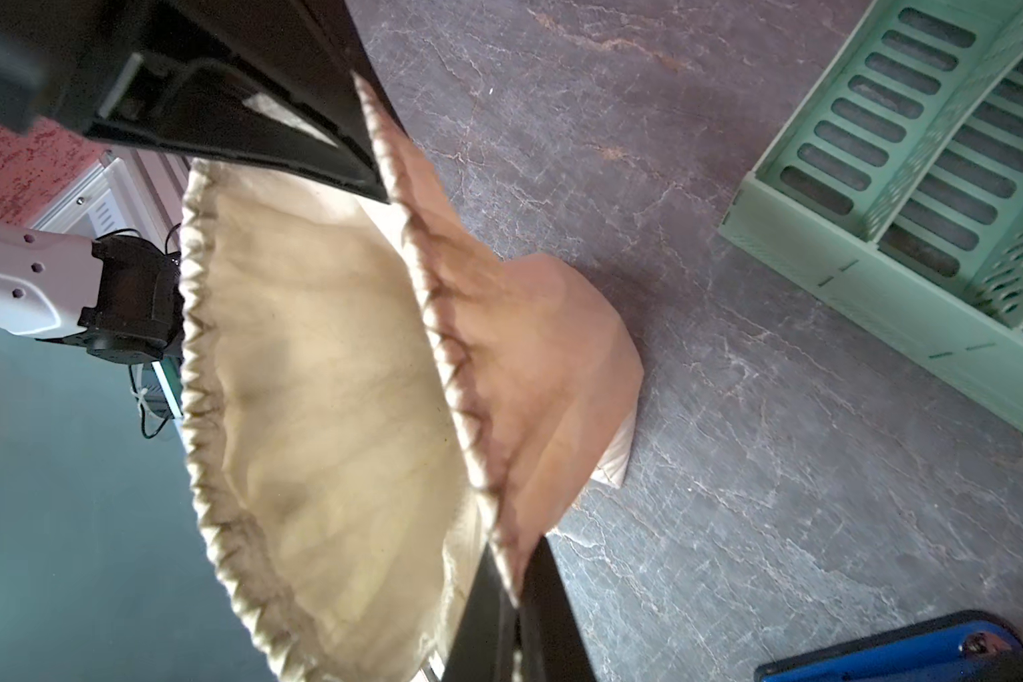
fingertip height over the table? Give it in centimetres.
28.3 cm
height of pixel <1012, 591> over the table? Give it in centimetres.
0.0 cm
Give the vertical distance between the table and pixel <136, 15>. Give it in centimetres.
33.9 cm
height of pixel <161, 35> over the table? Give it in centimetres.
33.4 cm
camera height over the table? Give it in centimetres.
38.6 cm
